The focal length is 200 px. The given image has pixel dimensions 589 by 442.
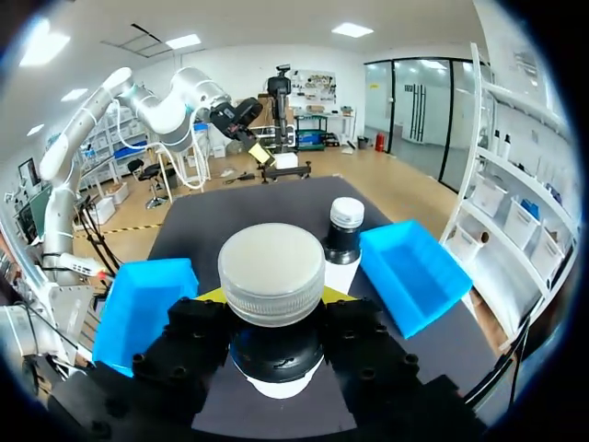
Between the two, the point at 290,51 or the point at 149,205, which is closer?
the point at 149,205

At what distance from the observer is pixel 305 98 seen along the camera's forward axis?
378.6 centimetres

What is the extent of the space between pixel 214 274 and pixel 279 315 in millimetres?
350

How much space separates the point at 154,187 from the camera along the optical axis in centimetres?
227.3

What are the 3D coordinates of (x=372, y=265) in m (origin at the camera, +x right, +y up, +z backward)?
(0.172, -0.097, -0.344)

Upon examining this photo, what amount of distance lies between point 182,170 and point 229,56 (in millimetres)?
2668

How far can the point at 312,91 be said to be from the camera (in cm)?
373.9

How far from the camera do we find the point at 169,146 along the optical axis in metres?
0.464

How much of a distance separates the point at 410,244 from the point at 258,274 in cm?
45.8

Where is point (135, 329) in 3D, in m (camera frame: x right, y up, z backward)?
(-0.279, -0.213, -0.238)

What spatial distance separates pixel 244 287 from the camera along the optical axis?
0.218 ft

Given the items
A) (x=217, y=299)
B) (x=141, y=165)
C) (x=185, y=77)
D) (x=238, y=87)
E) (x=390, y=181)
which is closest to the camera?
(x=217, y=299)

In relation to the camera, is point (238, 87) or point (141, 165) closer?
point (141, 165)

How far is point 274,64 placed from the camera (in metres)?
3.234

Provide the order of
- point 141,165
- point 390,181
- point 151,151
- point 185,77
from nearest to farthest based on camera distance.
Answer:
point 185,77, point 141,165, point 390,181, point 151,151

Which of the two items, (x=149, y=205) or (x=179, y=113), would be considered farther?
(x=149, y=205)

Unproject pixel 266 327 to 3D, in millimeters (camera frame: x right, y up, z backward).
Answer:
(-8, -50, -78)

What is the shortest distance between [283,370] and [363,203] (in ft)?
1.993

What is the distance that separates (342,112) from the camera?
4.082 m

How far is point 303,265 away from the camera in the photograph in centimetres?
7.5

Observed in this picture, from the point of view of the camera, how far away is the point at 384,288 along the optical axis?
0.304 m

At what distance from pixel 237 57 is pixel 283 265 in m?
4.492

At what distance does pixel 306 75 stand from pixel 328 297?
4.672 metres
